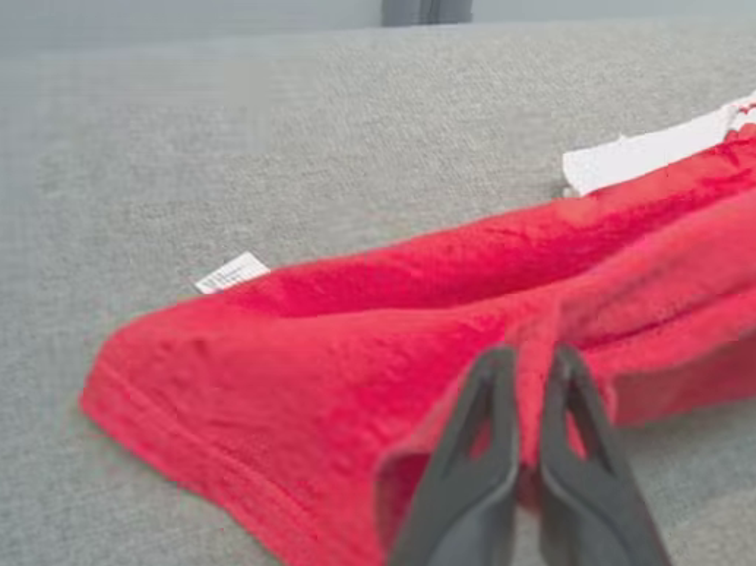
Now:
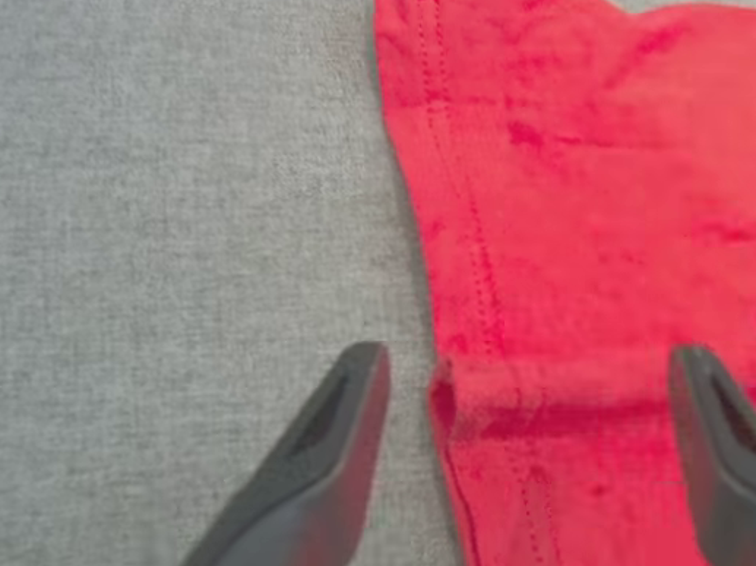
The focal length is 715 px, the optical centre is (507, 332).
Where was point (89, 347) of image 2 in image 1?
out of view
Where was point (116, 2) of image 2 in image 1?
out of view
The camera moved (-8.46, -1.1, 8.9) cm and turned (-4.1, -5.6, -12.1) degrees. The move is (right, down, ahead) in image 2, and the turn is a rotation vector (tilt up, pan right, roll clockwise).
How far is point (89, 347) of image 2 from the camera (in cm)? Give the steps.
Same point in image 1: out of view, so can't triangulate
Depth by eye: about 14.1 cm
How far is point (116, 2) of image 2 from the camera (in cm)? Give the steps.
Same point in image 1: out of view, so can't triangulate
Depth by eye: about 17.5 cm
